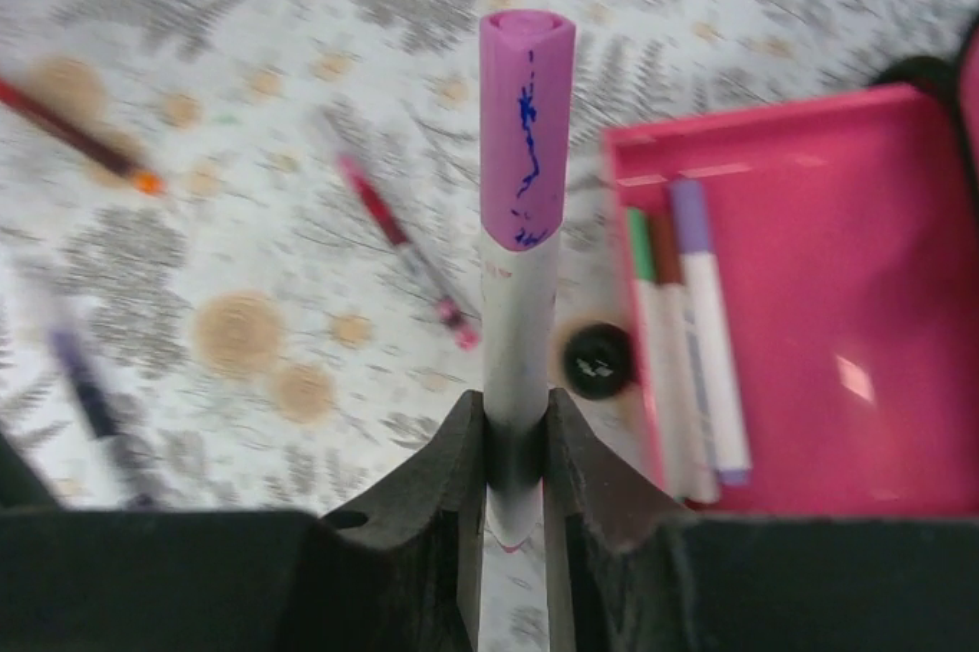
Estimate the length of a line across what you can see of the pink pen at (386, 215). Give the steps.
Real size ≈ 14.0 cm
Edge pixels: (318, 115), (474, 345)
Size in pixels = √((474 - 318)² + (345 - 115)²) = 278 px
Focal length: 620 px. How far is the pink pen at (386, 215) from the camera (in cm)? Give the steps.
Distance from the camera = focal length × real size / size in pixels = 620 × 14.0 / 278 = 31.2 cm
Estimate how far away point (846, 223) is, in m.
0.255
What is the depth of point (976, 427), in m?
0.246
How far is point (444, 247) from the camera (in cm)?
31.2
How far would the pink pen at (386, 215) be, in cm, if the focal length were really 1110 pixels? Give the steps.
Distance from the camera = focal length × real size / size in pixels = 1110 × 14.0 / 278 = 55.9 cm
